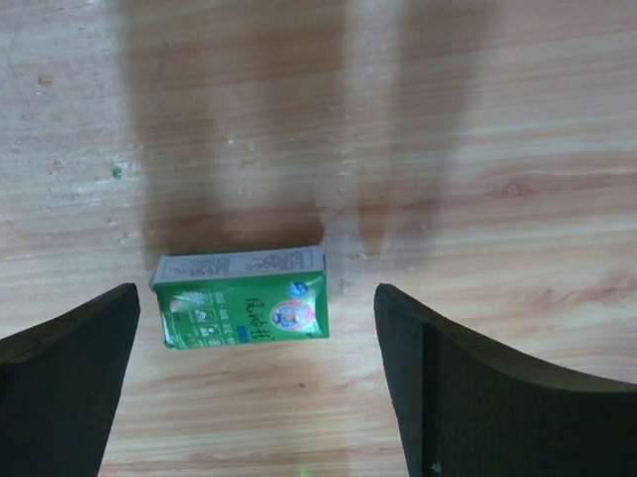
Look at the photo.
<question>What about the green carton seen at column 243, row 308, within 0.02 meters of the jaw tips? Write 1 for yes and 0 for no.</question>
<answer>1</answer>
